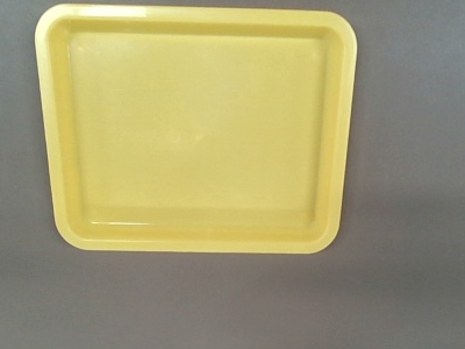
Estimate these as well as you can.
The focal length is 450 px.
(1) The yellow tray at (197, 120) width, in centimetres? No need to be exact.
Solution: 34 cm wide.
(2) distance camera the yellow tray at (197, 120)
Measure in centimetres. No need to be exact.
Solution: The yellow tray at (197, 120) sits about 52 cm away.
